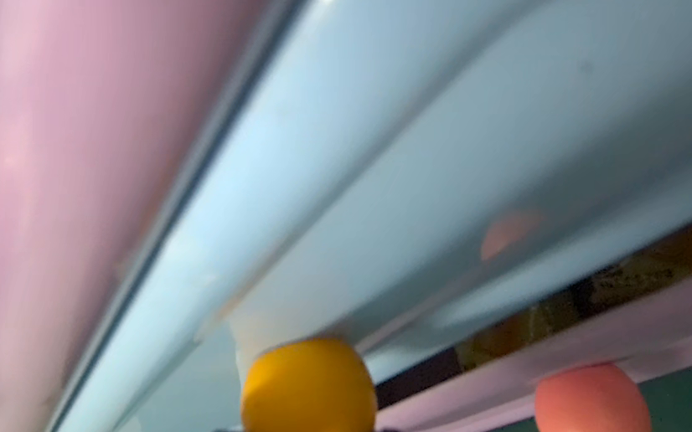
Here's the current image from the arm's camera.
The distance from the camera to the surface at (353,427) comes out to 97 mm.
When the surface at (177,323) and the surface at (246,367) are compared by camera distance, the farther is the surface at (246,367).
Measured from the camera, the surface at (425,115) is 50 mm away.
The z-distance from the camera to the surface at (337,41) is 43 mm.
The range from the camera to the surface at (471,15) is 44 mm.
The surface at (346,398) has a depth from the camera of 98 mm.
